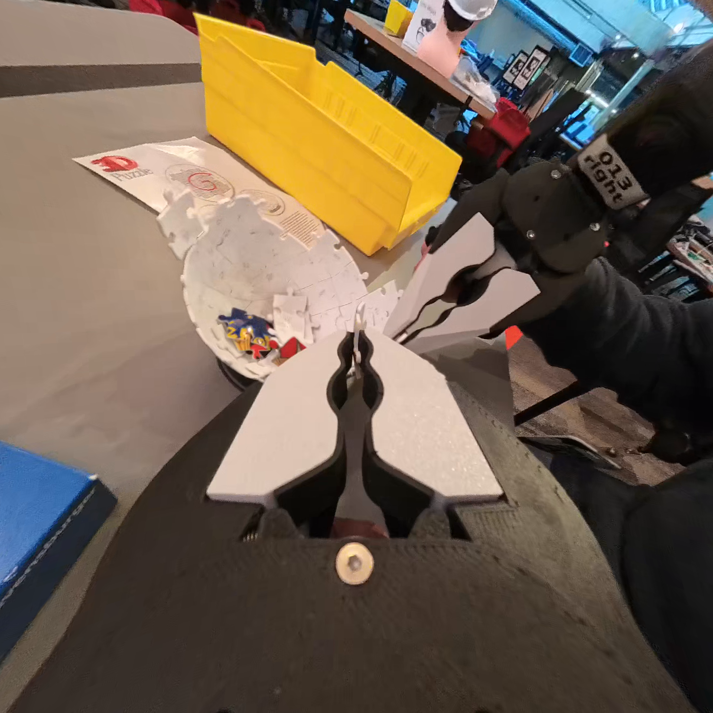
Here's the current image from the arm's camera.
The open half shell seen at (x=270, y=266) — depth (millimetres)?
217 millimetres.

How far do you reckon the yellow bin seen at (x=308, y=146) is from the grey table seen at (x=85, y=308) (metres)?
Straight line: 0.263 metres.

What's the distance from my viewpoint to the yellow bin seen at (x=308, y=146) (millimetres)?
Depth: 320 millimetres.

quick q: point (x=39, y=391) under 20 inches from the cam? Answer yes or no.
Yes.

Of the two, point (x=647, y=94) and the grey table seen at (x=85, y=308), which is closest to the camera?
Closer: point (x=647, y=94)

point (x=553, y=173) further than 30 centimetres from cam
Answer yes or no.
No.

